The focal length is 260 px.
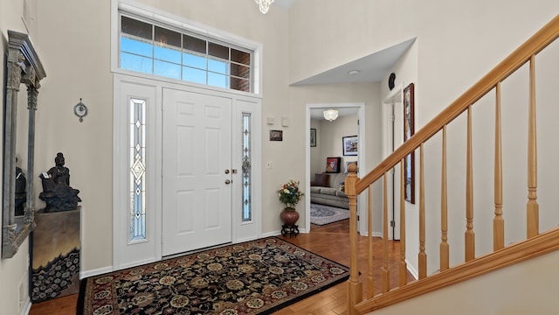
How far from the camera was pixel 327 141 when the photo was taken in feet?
26.3

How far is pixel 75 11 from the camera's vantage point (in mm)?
2602

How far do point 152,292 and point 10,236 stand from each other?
1214 mm

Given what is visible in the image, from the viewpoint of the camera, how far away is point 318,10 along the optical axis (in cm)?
374

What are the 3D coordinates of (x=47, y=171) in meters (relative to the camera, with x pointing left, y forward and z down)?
(2.16, 2.44, 0.13)

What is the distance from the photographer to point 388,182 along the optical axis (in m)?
3.82

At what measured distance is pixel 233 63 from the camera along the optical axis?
3.86m

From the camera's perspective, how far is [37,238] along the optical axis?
7.17 ft

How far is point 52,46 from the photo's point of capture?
8.23 feet

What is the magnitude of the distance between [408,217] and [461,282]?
1678mm

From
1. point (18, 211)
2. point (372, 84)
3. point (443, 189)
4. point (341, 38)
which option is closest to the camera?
point (443, 189)

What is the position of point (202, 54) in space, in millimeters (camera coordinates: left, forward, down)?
(1046, 3543, -1389)

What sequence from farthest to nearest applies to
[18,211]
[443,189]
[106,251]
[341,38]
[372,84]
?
1. [372,84]
2. [341,38]
3. [106,251]
4. [18,211]
5. [443,189]

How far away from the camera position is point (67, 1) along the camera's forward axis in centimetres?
257

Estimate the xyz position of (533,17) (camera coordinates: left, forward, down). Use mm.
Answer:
(-1665, 1718, -914)

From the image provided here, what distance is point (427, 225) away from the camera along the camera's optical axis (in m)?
2.41

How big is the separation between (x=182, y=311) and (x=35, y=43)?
2.69 metres

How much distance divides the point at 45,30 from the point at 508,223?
13.7ft

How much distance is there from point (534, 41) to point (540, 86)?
2.74ft

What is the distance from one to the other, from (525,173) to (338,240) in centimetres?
249

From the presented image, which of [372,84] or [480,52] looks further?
[372,84]

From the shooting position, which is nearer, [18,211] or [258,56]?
[18,211]

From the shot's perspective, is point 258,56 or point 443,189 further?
point 258,56
